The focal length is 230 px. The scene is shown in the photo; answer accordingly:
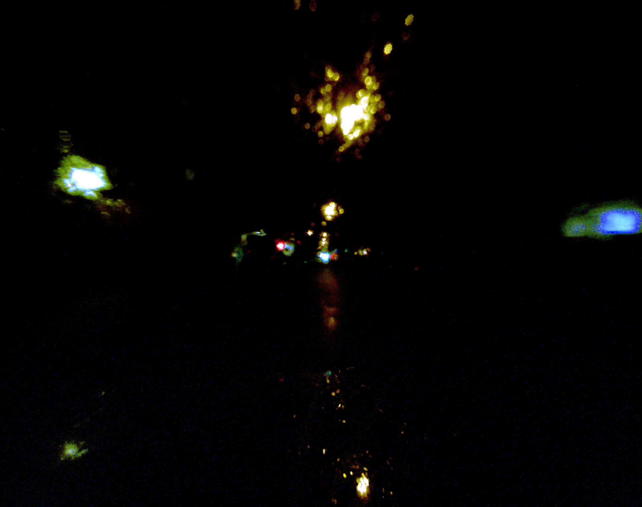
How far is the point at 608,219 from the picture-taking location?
7.77 m

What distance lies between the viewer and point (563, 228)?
27.8 ft

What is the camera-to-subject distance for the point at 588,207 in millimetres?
7691

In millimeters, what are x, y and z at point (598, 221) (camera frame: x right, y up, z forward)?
(9867, 1220, 8061)

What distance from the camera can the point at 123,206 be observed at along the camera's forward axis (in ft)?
57.6

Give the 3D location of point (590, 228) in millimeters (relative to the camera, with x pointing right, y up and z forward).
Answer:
(9873, 1002, 8290)

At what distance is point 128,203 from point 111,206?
135cm

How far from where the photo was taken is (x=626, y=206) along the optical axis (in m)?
6.91

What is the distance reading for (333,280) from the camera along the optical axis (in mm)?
13659

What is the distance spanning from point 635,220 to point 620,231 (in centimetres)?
51

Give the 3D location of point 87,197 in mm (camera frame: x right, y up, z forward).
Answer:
(-23434, 5837, 22520)

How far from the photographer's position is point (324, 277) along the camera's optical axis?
15623 millimetres

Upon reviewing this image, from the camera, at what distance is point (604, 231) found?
7.88 metres

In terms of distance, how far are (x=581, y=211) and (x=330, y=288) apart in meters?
9.89

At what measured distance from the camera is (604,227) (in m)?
7.90
